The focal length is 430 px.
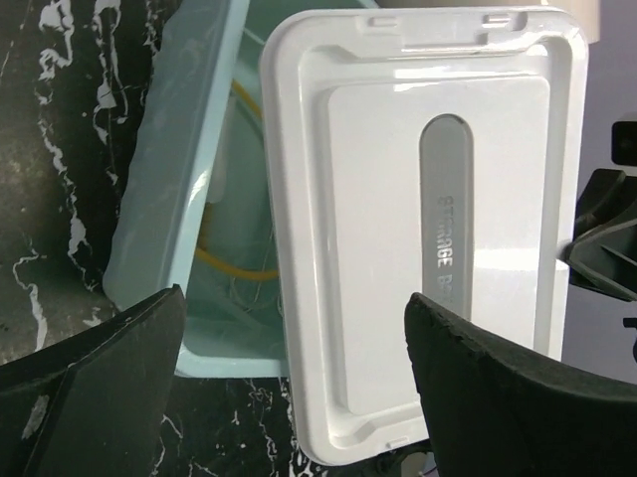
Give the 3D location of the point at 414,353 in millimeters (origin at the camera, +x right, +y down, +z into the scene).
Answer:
(29, 35, 133)

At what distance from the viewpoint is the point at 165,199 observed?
245mm

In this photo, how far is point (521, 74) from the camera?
280 millimetres

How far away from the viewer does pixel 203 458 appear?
0.409 m

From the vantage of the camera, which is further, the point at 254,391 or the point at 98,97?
the point at 254,391

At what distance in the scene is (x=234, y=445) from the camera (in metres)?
0.437

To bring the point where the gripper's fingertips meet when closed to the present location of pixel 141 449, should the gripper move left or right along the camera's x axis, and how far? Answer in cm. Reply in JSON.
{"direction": "left", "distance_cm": 3.5}

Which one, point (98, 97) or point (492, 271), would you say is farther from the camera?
point (98, 97)

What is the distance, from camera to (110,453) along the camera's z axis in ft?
0.290

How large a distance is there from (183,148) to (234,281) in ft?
0.690

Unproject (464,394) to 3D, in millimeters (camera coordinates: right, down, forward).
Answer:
(32, 34, 95)

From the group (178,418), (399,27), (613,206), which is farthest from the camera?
(178,418)

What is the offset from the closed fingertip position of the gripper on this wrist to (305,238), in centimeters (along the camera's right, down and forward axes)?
(0.2, -1.9, 10.0)

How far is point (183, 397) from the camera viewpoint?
1.282 feet

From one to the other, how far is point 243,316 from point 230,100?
0.213 meters

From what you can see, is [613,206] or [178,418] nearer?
[613,206]

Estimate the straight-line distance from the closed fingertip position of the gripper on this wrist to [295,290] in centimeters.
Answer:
10.4

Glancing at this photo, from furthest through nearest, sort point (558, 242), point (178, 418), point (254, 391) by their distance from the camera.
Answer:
point (254, 391)
point (178, 418)
point (558, 242)

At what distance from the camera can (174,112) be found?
10.56 inches

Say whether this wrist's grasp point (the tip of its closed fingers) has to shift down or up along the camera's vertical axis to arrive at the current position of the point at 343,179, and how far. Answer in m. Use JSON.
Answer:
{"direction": "up", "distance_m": 0.053}

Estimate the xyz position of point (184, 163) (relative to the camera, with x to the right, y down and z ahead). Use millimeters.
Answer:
(-73, -41, 231)

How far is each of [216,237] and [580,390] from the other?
373mm

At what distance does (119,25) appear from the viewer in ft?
1.089

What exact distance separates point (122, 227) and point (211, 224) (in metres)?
0.103

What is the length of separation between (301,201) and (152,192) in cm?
9.8

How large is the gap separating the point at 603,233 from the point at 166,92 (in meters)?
0.328

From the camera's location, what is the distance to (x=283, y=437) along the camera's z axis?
0.491 meters
